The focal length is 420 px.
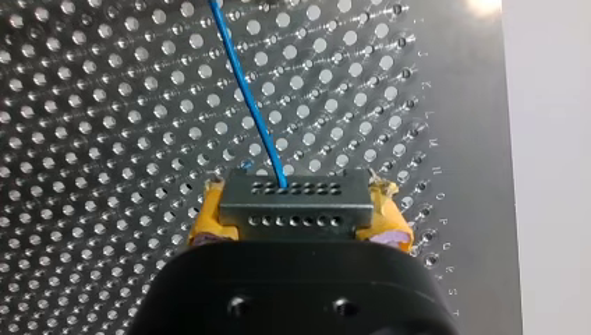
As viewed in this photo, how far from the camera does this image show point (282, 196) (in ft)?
0.394

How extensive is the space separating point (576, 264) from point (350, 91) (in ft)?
0.728

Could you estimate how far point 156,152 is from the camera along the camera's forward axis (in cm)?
31.2

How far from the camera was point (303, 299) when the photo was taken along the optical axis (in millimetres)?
75

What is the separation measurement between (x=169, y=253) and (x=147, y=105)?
0.399ft

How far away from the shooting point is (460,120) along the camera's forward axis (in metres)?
0.282

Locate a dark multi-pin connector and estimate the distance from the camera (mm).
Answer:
[294,197], 120 mm

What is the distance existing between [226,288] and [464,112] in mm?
247

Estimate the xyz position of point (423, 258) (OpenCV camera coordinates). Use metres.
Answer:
(0.098, 0.066, 0.318)

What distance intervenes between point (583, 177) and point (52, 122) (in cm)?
39.0

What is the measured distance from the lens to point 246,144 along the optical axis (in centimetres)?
30.3

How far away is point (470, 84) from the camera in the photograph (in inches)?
10.79

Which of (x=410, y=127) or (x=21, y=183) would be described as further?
(x=21, y=183)

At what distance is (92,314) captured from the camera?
0.371 metres

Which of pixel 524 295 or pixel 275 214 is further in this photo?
pixel 524 295

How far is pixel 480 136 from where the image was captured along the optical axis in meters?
0.284

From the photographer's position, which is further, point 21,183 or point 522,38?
point 21,183

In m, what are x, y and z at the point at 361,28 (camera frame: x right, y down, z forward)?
(0.043, -0.093, 0.270)

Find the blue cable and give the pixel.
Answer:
(251,105)
